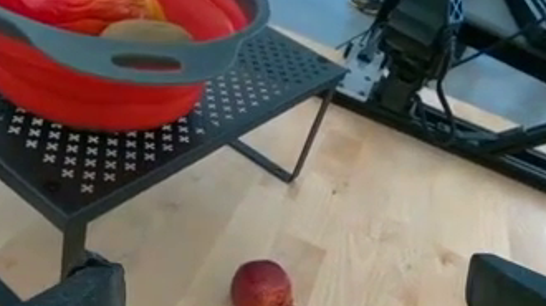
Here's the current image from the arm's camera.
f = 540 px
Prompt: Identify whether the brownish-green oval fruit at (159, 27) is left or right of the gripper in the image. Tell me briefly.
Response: left

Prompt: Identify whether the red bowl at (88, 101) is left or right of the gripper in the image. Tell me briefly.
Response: left

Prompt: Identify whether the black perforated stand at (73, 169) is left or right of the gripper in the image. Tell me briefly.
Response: left

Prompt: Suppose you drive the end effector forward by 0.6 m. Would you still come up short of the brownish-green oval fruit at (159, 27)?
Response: No.

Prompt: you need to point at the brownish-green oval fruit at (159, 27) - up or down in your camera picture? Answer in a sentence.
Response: Move the hand up.

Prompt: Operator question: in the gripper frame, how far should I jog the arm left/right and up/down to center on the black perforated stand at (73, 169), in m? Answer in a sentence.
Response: Shift 0.11 m left and 0.04 m down.

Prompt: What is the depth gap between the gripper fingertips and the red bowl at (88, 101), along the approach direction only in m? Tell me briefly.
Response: 0.19 m or so.

